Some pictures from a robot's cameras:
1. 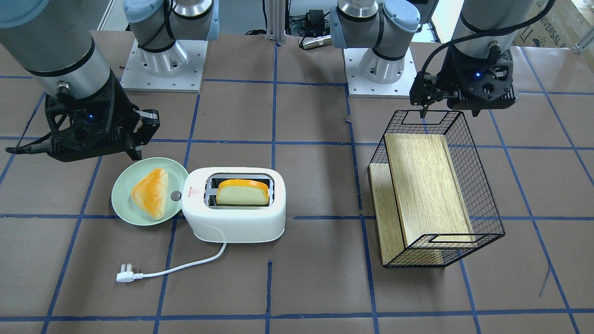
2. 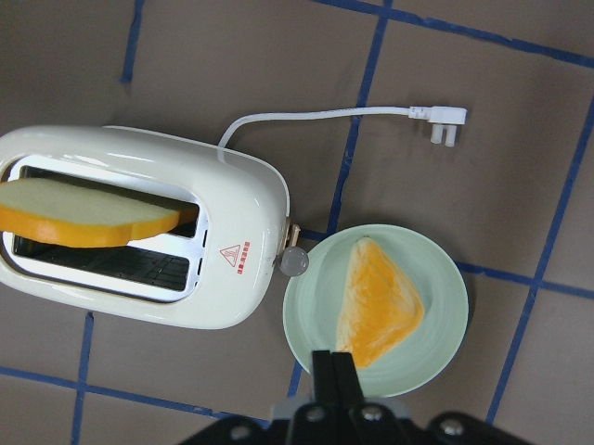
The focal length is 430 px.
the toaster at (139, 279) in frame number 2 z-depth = 33 centimetres
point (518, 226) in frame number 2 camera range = 47 centimetres
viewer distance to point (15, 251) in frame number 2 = 32 centimetres
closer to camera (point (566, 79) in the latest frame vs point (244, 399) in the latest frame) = Point (566, 79) in the latest frame
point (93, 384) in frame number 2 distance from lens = 51 centimetres
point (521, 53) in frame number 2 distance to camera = 44 centimetres
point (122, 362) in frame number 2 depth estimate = 50 centimetres
